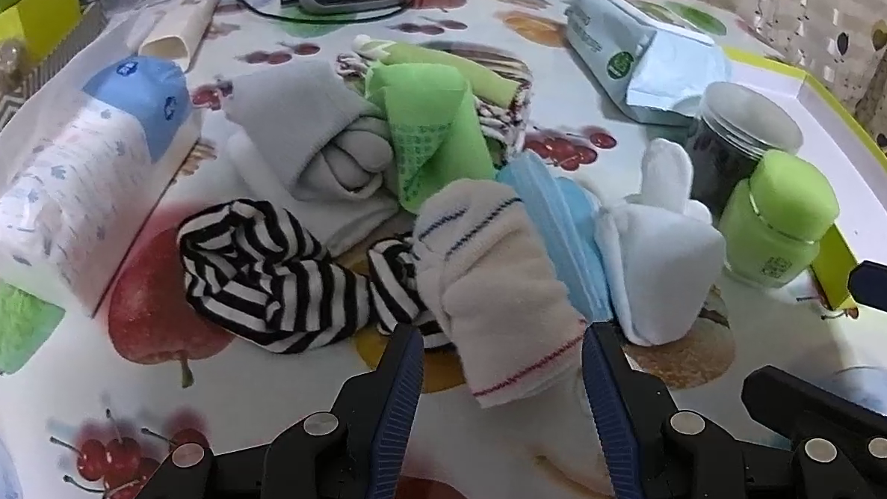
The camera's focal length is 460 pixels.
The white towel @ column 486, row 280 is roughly 4.3 cm across.
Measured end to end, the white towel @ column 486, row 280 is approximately 7.5 cm.
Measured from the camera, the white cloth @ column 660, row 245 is 17.3 cm away.
